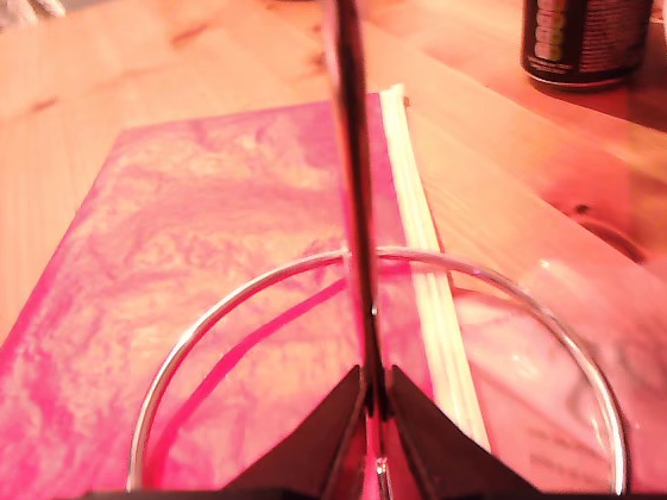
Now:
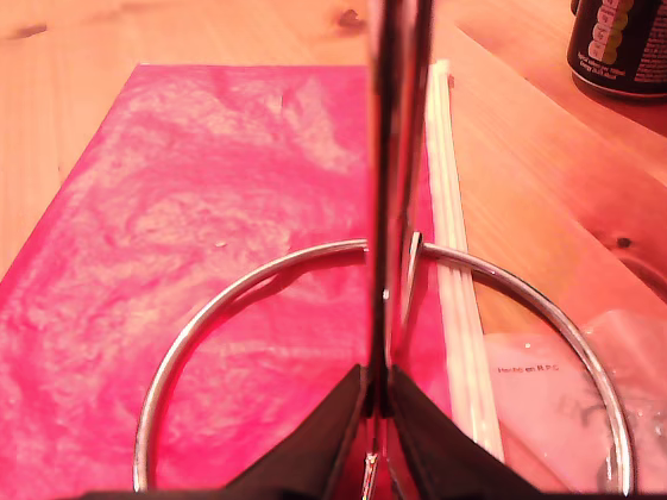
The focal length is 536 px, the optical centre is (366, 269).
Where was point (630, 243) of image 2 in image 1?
[587, 208]
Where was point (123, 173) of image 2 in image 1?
[118, 218]
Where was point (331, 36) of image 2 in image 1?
[300, 78]
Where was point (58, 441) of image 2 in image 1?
[76, 445]
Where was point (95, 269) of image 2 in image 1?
[99, 300]
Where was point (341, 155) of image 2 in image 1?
[313, 174]
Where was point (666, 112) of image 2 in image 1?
[613, 95]
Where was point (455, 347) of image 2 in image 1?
[432, 318]
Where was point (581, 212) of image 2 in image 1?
[542, 189]
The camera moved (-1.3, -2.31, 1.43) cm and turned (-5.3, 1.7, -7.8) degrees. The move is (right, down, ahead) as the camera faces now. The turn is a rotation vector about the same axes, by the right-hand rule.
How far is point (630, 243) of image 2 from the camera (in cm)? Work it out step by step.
Same point in image 1: (587, 208)
Lens distortion: small
With the camera's turn undone = (587, 208) rotated by (5.3, -1.7, 7.8) degrees = (581, 188)
Disparity in y = 188 − 243 = -55 px
Pixels from centre = 188 − 269 = -81 px
Depth = (focal length × move down − pixels from centre × move ahead) ÷ disparity = (536 × (-2.31) − (-81) × 1.43) ÷ (-55) = (-1238.16 − (-115.83)) ÷ (-55) = -1122.33 ÷ (-55) = 20.4 cm
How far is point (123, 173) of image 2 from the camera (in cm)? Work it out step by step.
Same point in image 1: (118, 218)
Lens distortion: small
With the camera's turn undone = (118, 218) rotated by (5.3, -1.7, 7.8) degrees = (107, 131)
Disparity in y = 131 − 173 = -42 px
Pixels from centre = 131 − 269 = -138 px
Depth = (focal length × move down − pixels from centre × move ahead) ÷ disparity = (536 × (-2.31) − (-138) × 1.43) ÷ (-42) = (-1238.16 − (-197.34)) ÷ (-42) = -1040.82 ÷ (-42) = 24.8 cm
